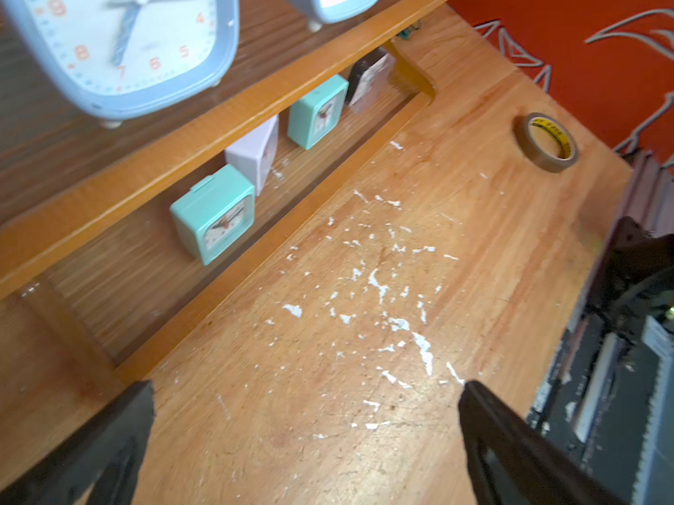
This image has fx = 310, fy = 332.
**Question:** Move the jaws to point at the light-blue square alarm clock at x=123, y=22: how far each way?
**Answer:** 7.7cm left and 9.9cm up, then it's aligned.

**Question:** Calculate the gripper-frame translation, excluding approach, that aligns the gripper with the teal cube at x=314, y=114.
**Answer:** Needs 1.2cm right and 3.6cm up to point at the teal cube at x=314, y=114.

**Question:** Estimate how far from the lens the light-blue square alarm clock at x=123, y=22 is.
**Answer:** That's 13.3cm.

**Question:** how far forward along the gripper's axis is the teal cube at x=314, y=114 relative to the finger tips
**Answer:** 25.9cm.

